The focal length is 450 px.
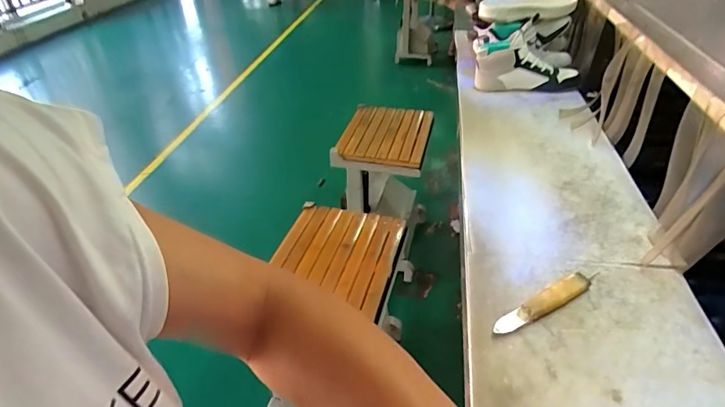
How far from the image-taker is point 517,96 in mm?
1143

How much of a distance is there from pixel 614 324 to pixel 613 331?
11 millimetres

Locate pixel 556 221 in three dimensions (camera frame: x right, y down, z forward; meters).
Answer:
(0.322, 0.029, 0.739)

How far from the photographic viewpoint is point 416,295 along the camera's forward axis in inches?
64.37

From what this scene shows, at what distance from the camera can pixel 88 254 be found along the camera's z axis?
24.6cm

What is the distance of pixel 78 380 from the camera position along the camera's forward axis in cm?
23.2

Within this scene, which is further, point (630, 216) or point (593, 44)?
point (593, 44)

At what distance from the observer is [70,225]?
23.9 centimetres

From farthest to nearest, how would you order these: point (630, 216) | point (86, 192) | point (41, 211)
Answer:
point (630, 216), point (86, 192), point (41, 211)

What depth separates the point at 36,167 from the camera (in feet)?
0.746

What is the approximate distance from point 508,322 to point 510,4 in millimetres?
975

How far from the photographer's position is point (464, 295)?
61.5 centimetres

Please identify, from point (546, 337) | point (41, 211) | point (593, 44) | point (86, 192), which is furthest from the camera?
point (593, 44)

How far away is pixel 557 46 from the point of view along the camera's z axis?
127.6 cm

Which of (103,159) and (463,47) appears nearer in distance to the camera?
(103,159)

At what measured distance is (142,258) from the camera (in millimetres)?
270

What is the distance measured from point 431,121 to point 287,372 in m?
1.350

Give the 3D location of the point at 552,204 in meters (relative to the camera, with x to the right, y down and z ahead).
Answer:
(0.330, 0.002, 0.774)

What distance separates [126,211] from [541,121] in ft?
3.132

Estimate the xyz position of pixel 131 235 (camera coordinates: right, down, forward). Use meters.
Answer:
(-0.139, 0.020, 0.269)

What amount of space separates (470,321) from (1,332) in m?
0.486

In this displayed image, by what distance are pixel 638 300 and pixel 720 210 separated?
14.9 cm
